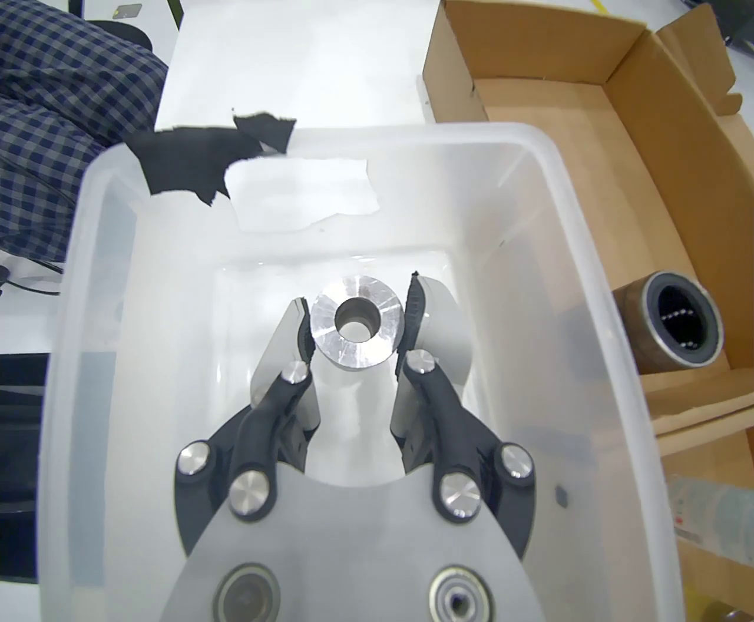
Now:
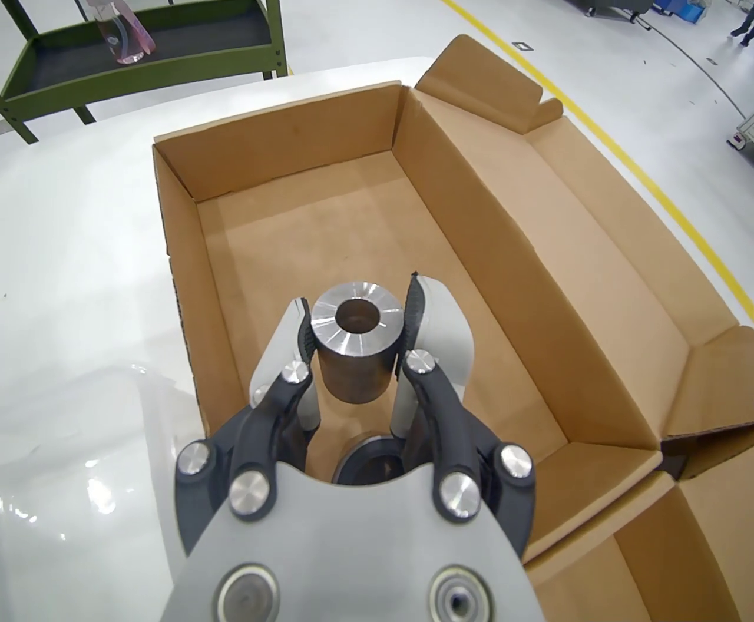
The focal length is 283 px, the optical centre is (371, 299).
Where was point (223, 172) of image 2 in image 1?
[471, 54]
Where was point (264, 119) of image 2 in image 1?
[536, 13]
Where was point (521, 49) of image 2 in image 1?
hidden
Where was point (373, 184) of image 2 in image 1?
[588, 109]
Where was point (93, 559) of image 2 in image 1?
[320, 350]
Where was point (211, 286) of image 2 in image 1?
hidden
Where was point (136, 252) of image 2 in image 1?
[371, 106]
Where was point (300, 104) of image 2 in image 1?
[570, 11]
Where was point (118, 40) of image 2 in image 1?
out of view
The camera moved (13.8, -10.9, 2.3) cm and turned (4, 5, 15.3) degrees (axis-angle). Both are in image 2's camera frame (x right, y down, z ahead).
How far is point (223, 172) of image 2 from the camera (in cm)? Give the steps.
Same point in image 1: (471, 54)
Lens distortion: too large to triangulate
Estimated depth ≈ 23.8 cm
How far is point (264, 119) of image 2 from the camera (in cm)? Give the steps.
Same point in image 1: (536, 13)
Lens distortion: too large to triangulate
Estimated depth ≈ 21.6 cm
